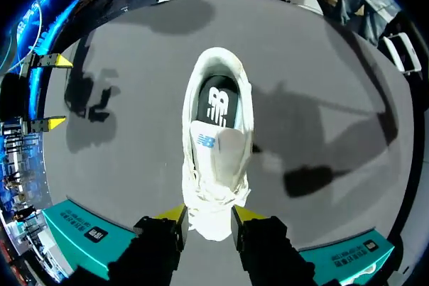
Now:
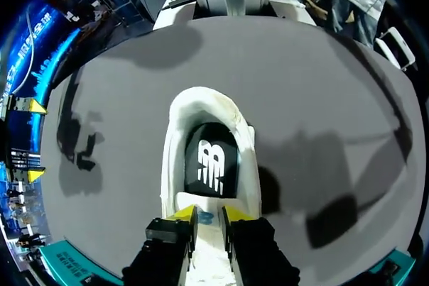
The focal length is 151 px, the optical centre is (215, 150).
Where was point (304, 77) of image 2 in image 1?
[297, 53]
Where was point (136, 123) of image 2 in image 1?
[152, 77]
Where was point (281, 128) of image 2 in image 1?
[272, 89]
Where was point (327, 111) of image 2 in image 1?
[312, 83]
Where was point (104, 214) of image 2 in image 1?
[114, 160]
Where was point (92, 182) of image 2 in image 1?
[105, 132]
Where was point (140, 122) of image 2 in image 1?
[156, 76]
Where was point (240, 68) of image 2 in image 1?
[244, 40]
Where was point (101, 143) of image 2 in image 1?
[117, 96]
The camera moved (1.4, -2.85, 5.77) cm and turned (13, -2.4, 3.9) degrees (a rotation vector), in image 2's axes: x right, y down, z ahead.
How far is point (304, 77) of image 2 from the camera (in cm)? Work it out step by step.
In image 1: (297, 53)
Lens distortion: too large to triangulate
Depth ≈ 19.5 cm
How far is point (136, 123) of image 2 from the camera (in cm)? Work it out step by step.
In image 1: (152, 77)
Lens distortion: too large to triangulate
Depth ≈ 23.0 cm
